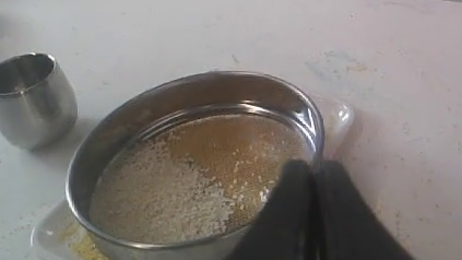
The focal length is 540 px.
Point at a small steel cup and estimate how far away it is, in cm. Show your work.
Pixel: (30, 95)
Opposite edges: (10, 59), (51, 141)
Size in the image = √((51 − 10)² + (141 − 59)²) = 92 px
Actual size ≈ 9.0 cm
Distance from the camera = focal length × actual size / size in the image = 540 × 9.0 / 92 = 52.8 cm
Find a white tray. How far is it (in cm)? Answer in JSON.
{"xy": [57, 229], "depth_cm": 44.2}
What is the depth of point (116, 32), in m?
0.707
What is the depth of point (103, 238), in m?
0.367
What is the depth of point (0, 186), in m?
0.494
